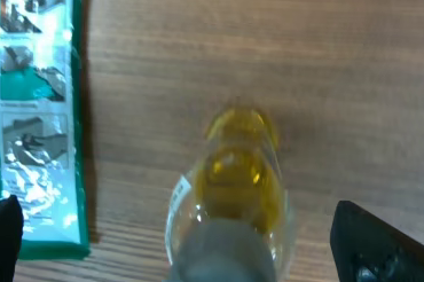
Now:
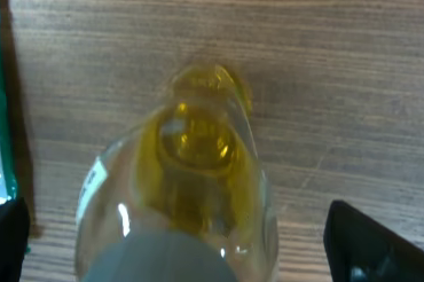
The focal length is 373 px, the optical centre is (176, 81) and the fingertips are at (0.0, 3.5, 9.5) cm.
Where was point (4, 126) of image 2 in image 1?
[78, 149]
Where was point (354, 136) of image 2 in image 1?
[363, 172]
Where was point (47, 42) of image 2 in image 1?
[115, 84]
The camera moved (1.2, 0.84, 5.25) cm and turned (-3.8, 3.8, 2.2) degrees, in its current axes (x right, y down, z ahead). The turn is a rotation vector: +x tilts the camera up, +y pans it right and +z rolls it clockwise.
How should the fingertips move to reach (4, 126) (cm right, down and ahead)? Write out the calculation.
Match in image 1: (78, 149)
Lens distortion: small
Corrected for the turn = (78, 149) rotated by (3.8, -3.8, -2.2) degrees = (54, 129)
Parallax in x = 54 - 4 = 50 px
Pixels from centre = 54 - 176 = -122 px
Depth = (focal length * move right - pixels from centre * move ahead) / parallax = (373 * 1.2 - (-122) * 5.25) / 50 = (447.6 - (-640.5)) / 50 = 1088.1 / 50 = 21.8 cm
Right of the camera = (x - centre x) * depth / focal length = (4 - 176) * 21.8 / 373 = -10.1 cm
Down from the camera = (y - centre y) * depth / focal length = (126 - 81) * 21.8 / 373 = 2.6 cm
From the fingertips = (right, down, depth) - fingertips = (-10.1, 2.6, 21.8) - (0.0, 3.5, 9.5) = (-10.1, -0.9, 12.3) cm
Would closing now pinch that exact spot? no
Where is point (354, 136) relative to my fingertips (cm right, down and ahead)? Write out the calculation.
Match in image 1: (363, 172)
Lens distortion: small
Corrected for the turn = (363, 172) rotated by (3.8, -3.8, -2.2) degrees = (334, 137)
Parallax in x = 334 - 354 = -20 px
Pixels from centre = 334 - 176 = 158 px
Depth = (focal length * move right - pixels from centre * move ahead) / parallax = (373 * 1.2 - 158 * 5.25) / (-20) = (447.6 - 829.5) / (-20) = -381.9 / (-20) = 19.1 cm
Right of the camera = (x - centre x) * depth / focal length = (354 - 176) * 19.1 / 373 = 9.1 cm
Down from the camera = (y - centre y) * depth / focal length = (136 - 81) * 19.1 / 373 = 2.8 cm
From the fingertips = (right, down, depth) - fingertips = (9.1, 2.8, 19.1) - (0.0, 3.5, 9.5) = (9.1, -0.7, 9.6) cm
Would closing now pinch that exact spot? no
